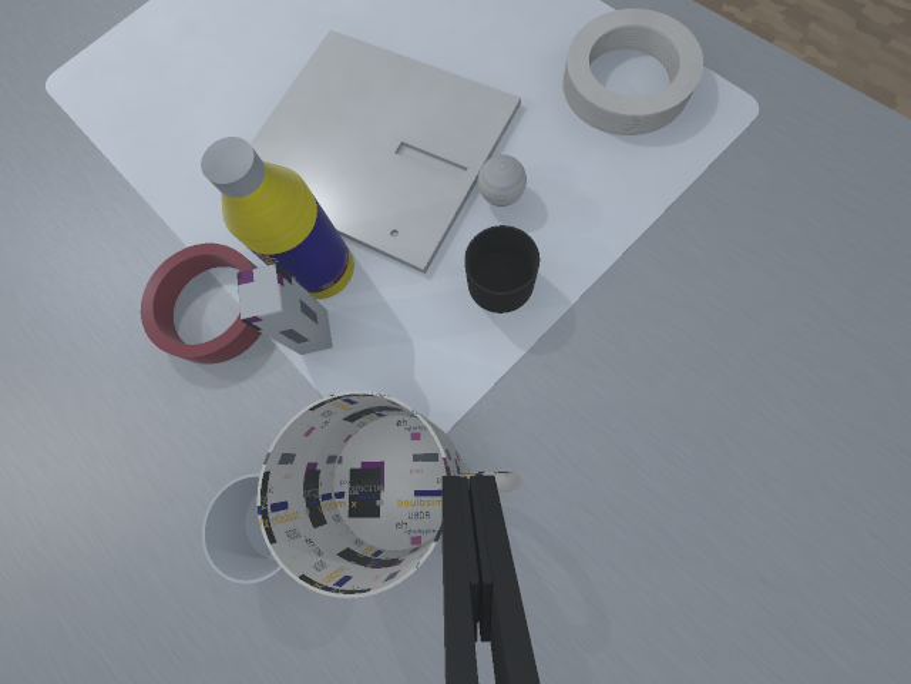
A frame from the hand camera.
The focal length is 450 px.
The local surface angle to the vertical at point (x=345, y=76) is 90 deg.
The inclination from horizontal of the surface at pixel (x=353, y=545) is 89 deg.
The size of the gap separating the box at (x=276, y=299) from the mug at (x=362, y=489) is 0.068 m.
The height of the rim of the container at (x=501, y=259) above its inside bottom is 0.040 m.
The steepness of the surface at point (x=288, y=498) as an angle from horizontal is 90 deg.
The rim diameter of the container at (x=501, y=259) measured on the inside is 0.051 m.
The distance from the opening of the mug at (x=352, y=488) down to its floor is 0.108 m.
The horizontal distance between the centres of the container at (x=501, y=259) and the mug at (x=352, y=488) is 0.174 m.
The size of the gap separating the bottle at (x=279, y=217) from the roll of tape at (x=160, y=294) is 0.018 m.
